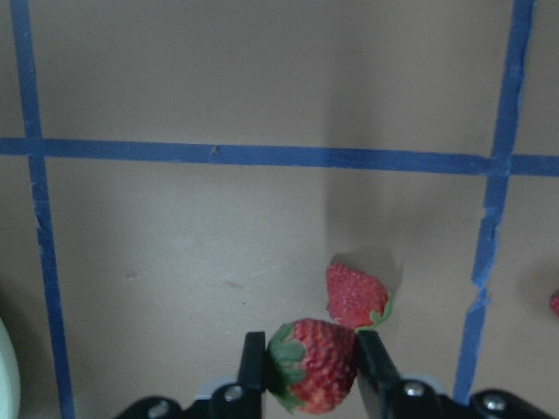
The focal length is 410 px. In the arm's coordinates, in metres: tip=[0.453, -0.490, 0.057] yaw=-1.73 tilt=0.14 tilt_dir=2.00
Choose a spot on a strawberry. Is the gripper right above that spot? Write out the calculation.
Strawberry: pixel (311, 353)
Spot straight below the gripper: (311, 356)
Gap right in the image ≈ 0.002 m
Gap up in the image ≈ 0.018 m
Image right, in the arm's axes = (cos(yaw), sin(yaw)) = (cos(-1.73), sin(-1.73)) = (-0.159, -0.987)
Image up, in the arm's axes = (-sin(yaw), cos(yaw)) = (0.987, -0.159)
Move = gap right · image right + gap up · image up = 0.002 · (-0.159, -0.987) + 0.018 · (0.987, -0.159) = (0.017, -0.005) m
Target = tip + move = (0.453, -0.490) + (0.017, -0.005) = (0.470, -0.495) m
Distance to move = √(0.017² + (-0.005)²) = 0.018 m
Lined up (within 0.02 m)? 0.018 < 0.02, so yes
